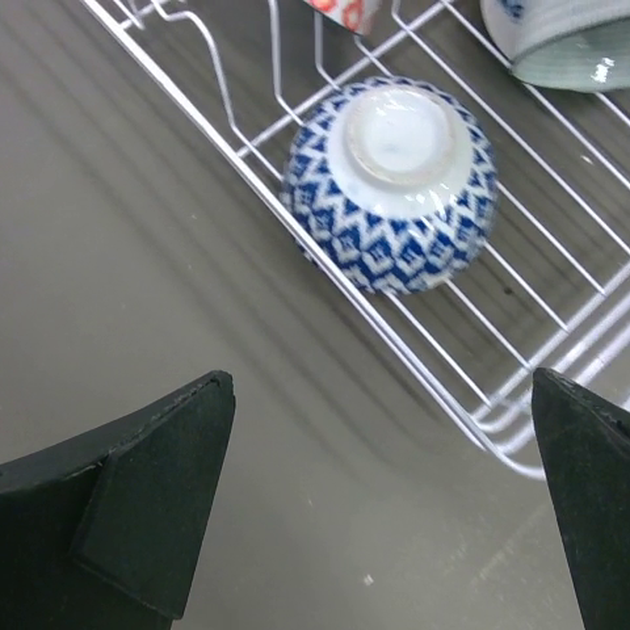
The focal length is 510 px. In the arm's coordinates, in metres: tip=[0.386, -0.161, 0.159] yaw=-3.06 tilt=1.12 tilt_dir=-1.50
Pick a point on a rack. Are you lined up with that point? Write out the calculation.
Rack: at (608, 173)
Spot straight below the gripper: (380, 412)
Error right in the picture ≈ 0.142 m
Error up in the picture ≈ 0.144 m
Picture right, in the arm's axes = (cos(yaw), sin(yaw)) = (cos(-3.06), sin(-3.06)) = (-0.997, -0.082)
Picture up, in the arm's axes = (-sin(yaw), cos(yaw)) = (0.082, -0.997)
Move = error right × picture right + error up × picture up = 0.142 × (-0.997, -0.082) + 0.144 × (0.082, -0.997) = (-0.130, -0.155) m
New position = tip + move = (0.386, -0.161) + (-0.130, -0.155) = (0.256, -0.316) m
Distance to move = √((-0.130)² + (-0.155)²) = 0.202 m
Lined up (within 0.02 m)? 0.202 ≥ 0.02, so no
